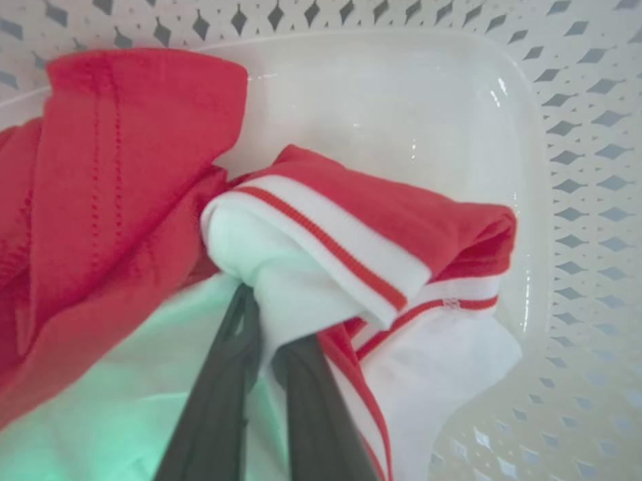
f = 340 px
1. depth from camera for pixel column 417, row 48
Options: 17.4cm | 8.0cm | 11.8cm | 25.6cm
11.8cm
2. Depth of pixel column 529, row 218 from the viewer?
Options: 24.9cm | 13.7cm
13.7cm
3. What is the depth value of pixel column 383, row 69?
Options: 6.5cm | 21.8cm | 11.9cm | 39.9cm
11.9cm
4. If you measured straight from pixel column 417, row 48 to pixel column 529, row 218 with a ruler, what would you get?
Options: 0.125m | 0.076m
0.076m
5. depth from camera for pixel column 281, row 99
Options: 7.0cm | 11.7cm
11.7cm
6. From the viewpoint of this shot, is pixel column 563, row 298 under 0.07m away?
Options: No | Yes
No
